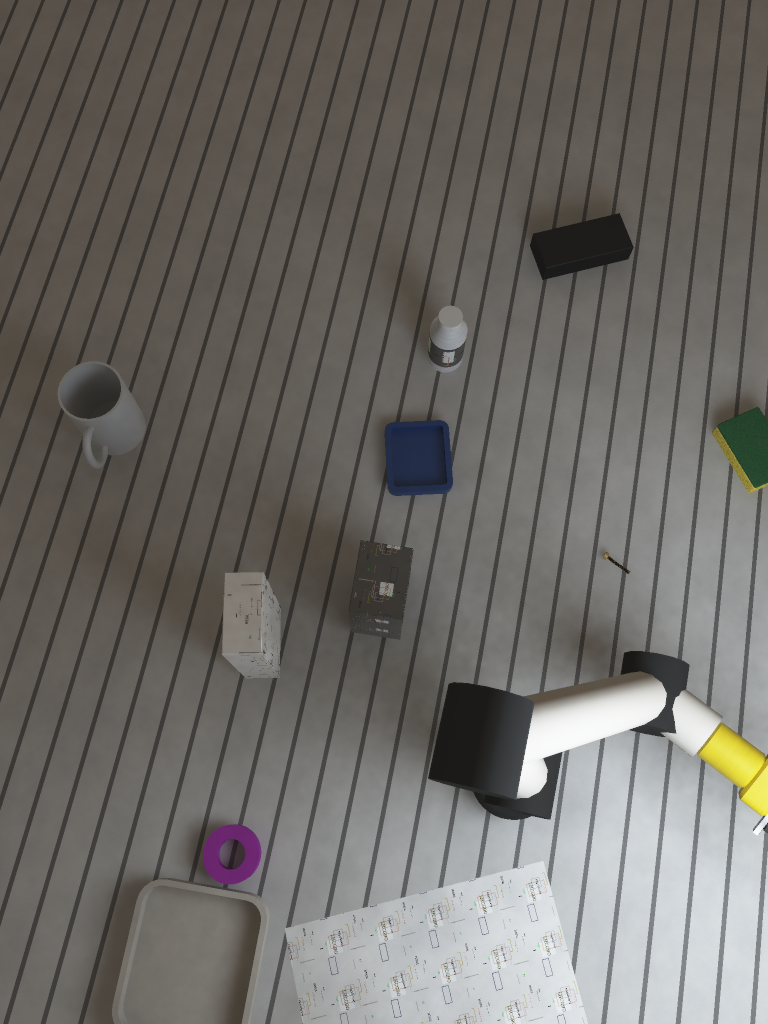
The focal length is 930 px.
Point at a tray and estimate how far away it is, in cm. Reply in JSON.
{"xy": [418, 458], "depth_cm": 119.0}
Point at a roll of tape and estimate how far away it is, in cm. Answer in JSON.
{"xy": [214, 851], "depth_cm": 103.0}
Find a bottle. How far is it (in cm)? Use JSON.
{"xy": [447, 339], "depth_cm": 115.4}
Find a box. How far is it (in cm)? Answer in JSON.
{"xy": [251, 625], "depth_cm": 94.5}
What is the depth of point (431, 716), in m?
1.095
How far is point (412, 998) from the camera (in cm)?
100.3
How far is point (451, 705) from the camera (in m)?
0.728
